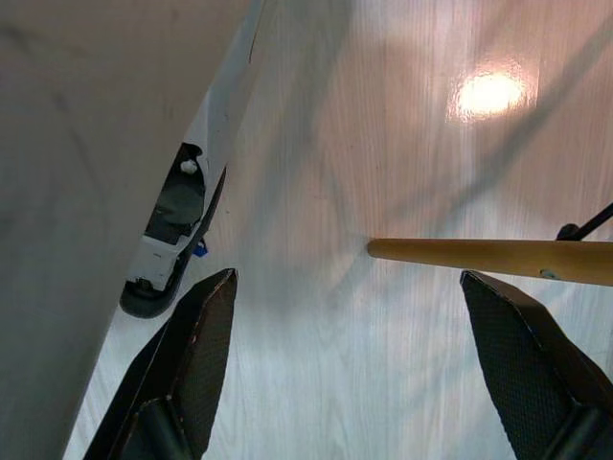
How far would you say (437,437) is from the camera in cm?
57.0

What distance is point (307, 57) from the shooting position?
0.400 metres

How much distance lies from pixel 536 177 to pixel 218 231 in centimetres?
40.6

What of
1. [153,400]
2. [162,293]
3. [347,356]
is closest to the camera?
[153,400]

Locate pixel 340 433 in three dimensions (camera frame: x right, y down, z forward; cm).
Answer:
(4.5, 28.7, 53.0)

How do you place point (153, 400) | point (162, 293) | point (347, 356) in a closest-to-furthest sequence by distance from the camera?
point (153, 400), point (162, 293), point (347, 356)

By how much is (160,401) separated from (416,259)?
0.351 metres

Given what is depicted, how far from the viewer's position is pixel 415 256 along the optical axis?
1.273 ft

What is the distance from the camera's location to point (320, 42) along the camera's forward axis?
0.399 metres

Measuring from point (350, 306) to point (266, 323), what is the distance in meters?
0.105

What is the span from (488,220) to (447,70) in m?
0.195

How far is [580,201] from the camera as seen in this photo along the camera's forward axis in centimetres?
52.6

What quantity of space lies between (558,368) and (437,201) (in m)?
0.423

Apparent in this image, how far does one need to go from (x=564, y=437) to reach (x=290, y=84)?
15.21 inches

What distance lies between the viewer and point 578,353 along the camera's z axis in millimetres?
74

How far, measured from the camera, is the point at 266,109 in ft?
1.324

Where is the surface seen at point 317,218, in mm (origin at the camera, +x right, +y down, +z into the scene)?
(11, -6, 444)

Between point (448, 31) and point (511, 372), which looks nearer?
point (511, 372)

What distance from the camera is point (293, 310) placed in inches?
18.38

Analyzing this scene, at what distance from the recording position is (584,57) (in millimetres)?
472

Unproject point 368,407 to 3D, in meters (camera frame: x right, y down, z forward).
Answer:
(0.083, 0.250, 0.528)

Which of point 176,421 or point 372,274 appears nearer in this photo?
point 176,421

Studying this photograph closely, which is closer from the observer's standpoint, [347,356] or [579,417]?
[579,417]
